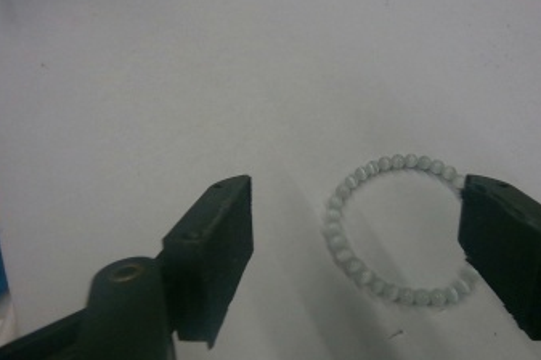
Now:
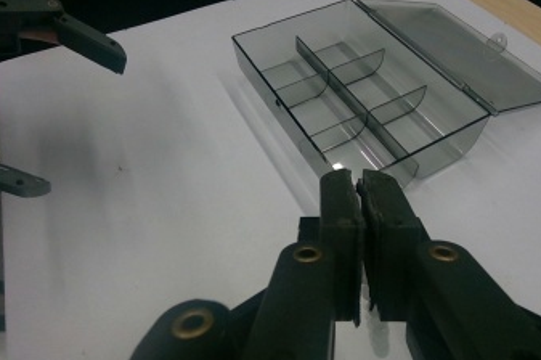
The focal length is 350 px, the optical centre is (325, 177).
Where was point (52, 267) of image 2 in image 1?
[2, 6]
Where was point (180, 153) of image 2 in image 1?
out of view
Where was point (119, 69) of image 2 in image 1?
out of view
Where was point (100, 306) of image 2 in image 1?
[59, 33]
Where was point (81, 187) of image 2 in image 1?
out of view
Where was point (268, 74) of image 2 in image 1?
out of view
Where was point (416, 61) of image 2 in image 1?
out of view
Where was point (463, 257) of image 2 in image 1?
on the gripper
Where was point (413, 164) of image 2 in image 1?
out of view
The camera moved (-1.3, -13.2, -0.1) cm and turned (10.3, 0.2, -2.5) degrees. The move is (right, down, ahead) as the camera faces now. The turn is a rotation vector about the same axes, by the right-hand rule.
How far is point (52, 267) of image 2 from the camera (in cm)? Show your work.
In image 1: (2, 6)
Lens distortion: small
Without the rotation = (2, 6) rotated by (-10.3, -0.2, 2.5) degrees = (28, 65)
Disparity in y = 65 − 267 = -202 px
Pixels from centre = 65 − 177 = -112 px
Depth = (focal length × move down − pixels from centre × move ahead) ÷ disparity = (350 × (-13.2) − (-112) × (-0.1)) ÷ (-202) = (-4620 − 11.2) ÷ (-202) = -4631.2 ÷ (-202) = 22.9 cm
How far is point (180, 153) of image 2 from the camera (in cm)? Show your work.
In image 1: out of view, so can't triangulate
Estimated depth ≈ 28.3 cm
